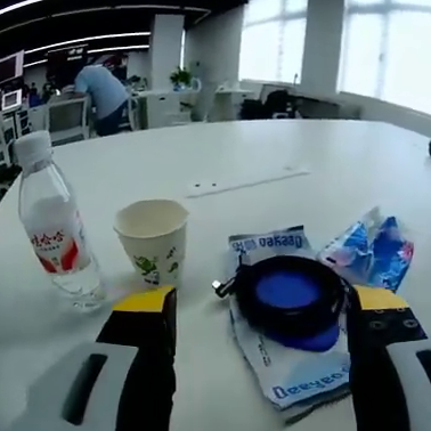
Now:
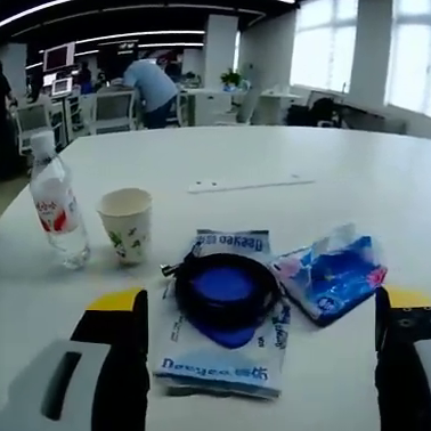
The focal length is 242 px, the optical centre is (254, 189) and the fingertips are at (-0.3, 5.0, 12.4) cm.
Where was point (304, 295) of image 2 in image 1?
[365, 281]
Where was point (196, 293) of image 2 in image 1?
[266, 306]
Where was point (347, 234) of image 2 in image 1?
[374, 217]
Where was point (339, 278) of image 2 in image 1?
[381, 260]
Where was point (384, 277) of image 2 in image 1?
[413, 251]
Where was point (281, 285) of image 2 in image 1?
[339, 277]
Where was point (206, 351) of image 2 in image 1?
[305, 363]
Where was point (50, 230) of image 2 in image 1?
[56, 271]
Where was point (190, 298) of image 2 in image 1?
[262, 313]
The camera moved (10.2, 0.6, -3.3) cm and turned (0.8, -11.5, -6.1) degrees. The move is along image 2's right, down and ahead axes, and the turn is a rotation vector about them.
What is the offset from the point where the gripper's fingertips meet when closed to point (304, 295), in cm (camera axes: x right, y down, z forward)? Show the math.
In image 1: (365, 281)
Lens distortion: too large to triangulate
Estimated depth ≈ 23.3 cm
Right of the camera ≈ 5.2 cm
Down from the camera ≈ 11.1 cm
Offset = (right, down, depth) - fingertips = (5.2, 11.1, 23.3) - (-0.3, 5.0, 12.4) = (5.5, 6.1, 10.9) cm
Is that point where the fingertips would close? no
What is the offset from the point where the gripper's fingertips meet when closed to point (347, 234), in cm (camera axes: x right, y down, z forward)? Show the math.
In image 1: (374, 217)
Lens distortion: too large to triangulate
Estimated depth ≈ 30.3 cm
Right of the camera ≈ 12.4 cm
Down from the camera ≈ 5.9 cm
Offset = (right, down, depth) - fingertips = (12.4, 5.9, 30.3) - (-0.3, 5.0, 12.4) = (12.7, 0.9, 17.9) cm
Is that point where the fingertips would close? no
